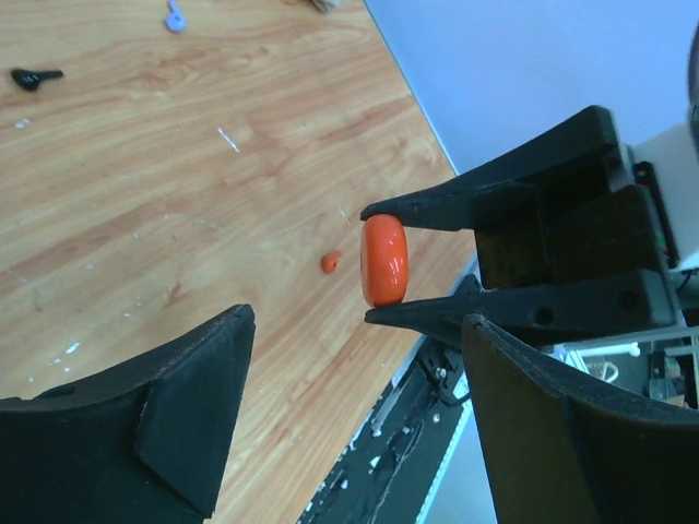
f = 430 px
The case at (x=383, y=260) and the spot at (x=232, y=176) differ in depth, and the closer of them is the case at (x=383, y=260).
The camera is separated from the spot at (x=602, y=332) by 6.6 inches.
From where the picture was taken, the spot at (x=561, y=373) is about 3.6 inches away.
Along the camera's viewing axis, the spot at (x=367, y=44) is 24.2 inches out.
